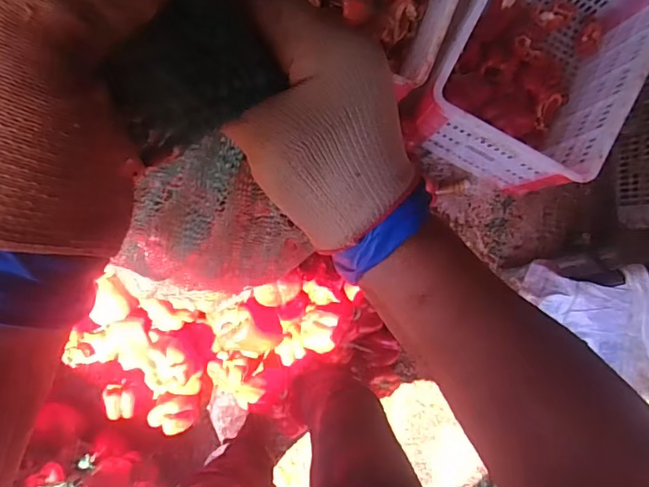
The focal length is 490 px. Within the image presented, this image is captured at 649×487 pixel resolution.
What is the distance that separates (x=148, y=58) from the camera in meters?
0.15

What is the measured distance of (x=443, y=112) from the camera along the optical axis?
3.057 ft

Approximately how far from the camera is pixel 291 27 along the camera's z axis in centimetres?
19.5

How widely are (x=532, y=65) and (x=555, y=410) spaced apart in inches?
42.77

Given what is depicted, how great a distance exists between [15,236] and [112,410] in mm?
1050

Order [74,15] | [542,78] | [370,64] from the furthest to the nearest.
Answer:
[542,78], [370,64], [74,15]

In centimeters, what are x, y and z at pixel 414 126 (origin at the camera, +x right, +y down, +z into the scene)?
(20.8, -26.8, 111.4)

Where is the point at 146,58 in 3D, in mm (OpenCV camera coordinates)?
(-54, -57, 149)

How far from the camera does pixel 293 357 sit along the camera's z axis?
1087 mm

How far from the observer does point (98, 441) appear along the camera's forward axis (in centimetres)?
105.3

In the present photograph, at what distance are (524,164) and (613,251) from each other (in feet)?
1.34

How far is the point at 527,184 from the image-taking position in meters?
1.10

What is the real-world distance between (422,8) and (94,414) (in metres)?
1.19

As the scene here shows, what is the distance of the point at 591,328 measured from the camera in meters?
0.94

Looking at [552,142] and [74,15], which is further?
[552,142]

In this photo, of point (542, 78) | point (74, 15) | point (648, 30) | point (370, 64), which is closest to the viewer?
point (74, 15)

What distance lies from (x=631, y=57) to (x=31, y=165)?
1.19m

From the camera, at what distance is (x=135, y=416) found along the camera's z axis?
112.8 centimetres

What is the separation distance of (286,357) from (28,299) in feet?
3.16

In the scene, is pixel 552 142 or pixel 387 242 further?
pixel 552 142

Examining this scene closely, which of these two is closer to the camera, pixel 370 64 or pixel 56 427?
pixel 370 64

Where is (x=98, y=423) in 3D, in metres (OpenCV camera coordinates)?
(-0.490, 0.390, 1.074)

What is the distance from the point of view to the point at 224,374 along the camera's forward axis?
3.474ft
